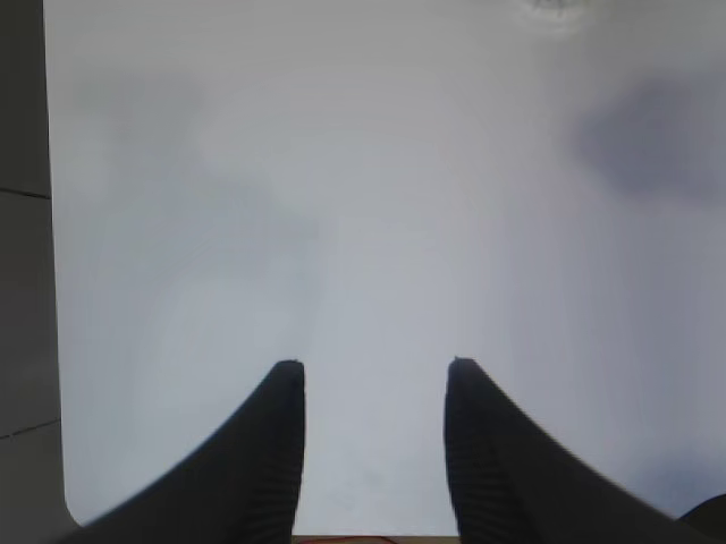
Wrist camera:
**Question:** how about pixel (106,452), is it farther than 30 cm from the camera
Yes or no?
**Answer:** yes

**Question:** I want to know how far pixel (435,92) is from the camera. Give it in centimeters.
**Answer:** 36.7 cm

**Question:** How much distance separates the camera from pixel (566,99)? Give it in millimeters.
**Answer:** 347 mm

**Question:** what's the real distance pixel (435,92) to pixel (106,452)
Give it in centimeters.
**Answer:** 34.3 cm

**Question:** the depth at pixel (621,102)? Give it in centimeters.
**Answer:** 34.0 cm

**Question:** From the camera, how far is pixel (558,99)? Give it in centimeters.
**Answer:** 34.9 cm

